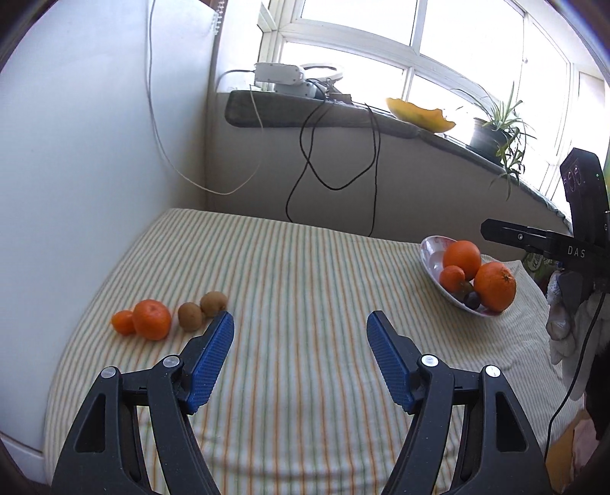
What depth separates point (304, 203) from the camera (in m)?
0.549

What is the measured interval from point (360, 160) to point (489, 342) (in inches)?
17.05

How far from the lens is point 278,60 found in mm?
866

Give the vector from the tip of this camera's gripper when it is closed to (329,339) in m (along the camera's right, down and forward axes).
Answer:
(0.029, 0.050, 0.088)

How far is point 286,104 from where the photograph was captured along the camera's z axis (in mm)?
411

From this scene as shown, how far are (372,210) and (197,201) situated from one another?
421mm

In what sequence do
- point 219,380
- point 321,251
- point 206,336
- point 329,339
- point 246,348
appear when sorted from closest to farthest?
point 206,336 → point 219,380 → point 246,348 → point 329,339 → point 321,251

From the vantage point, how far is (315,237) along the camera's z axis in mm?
346

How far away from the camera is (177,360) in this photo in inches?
2.79

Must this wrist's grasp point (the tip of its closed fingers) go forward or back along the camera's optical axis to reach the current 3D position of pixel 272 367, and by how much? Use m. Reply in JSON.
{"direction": "forward", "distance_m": 0.056}

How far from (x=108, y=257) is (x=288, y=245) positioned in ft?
0.807

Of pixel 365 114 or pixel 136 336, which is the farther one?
pixel 365 114

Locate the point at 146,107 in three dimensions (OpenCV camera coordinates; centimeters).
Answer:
(-21.0, -19.8, 22.0)

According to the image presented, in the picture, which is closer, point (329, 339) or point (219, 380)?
point (219, 380)

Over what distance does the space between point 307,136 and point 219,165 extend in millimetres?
211

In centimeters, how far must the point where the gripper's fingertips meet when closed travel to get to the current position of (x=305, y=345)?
9.7

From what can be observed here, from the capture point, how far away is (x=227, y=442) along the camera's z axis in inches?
4.94

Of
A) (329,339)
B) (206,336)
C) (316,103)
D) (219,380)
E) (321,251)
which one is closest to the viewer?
(206,336)

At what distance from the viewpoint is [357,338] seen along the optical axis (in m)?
0.224

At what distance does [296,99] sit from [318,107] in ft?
0.164

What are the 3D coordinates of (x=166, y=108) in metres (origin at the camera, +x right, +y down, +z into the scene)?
(-0.210, -0.226, 0.271)

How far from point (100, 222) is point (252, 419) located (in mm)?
259

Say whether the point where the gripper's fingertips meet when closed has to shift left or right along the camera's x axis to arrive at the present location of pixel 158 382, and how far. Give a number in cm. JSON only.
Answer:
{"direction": "left", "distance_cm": 4.7}

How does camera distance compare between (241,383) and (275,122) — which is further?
(275,122)

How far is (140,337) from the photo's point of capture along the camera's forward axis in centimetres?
17.7

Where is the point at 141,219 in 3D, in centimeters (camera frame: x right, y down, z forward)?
(-23.5, -5.0, 28.7)

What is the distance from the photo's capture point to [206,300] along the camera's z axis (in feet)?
0.687
